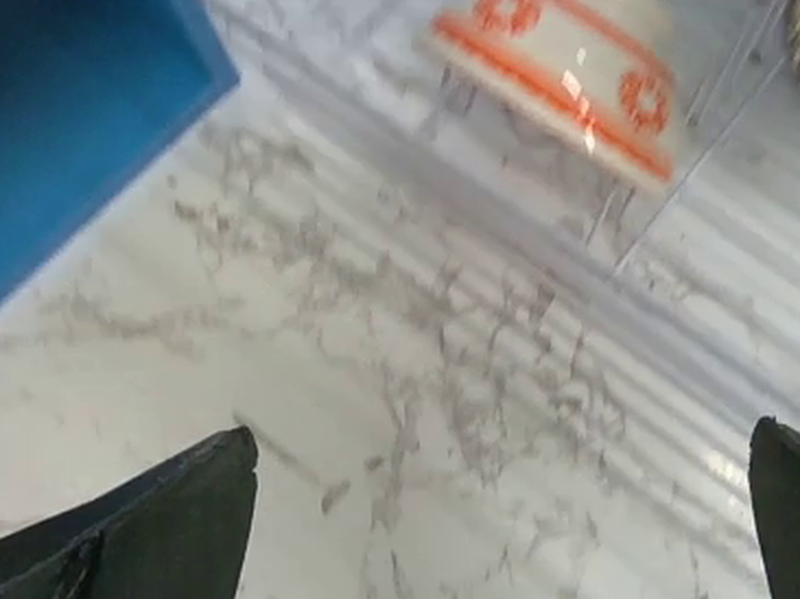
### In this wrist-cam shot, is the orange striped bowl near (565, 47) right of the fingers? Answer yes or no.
yes

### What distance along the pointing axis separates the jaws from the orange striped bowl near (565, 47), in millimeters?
Moving straight along its axis, the tool tip reaches the level of the orange striped bowl near (565, 47) after 174 mm.

